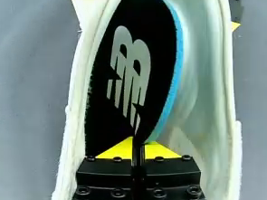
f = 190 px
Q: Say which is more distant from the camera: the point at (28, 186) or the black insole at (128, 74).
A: the point at (28, 186)
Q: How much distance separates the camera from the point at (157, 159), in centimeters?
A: about 9.0 centimeters
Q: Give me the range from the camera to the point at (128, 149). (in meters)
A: about 0.103 meters
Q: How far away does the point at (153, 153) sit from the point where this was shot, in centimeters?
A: about 9.7 centimeters
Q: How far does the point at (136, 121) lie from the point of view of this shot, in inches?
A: about 4.3 inches
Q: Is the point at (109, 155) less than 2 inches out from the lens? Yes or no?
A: no
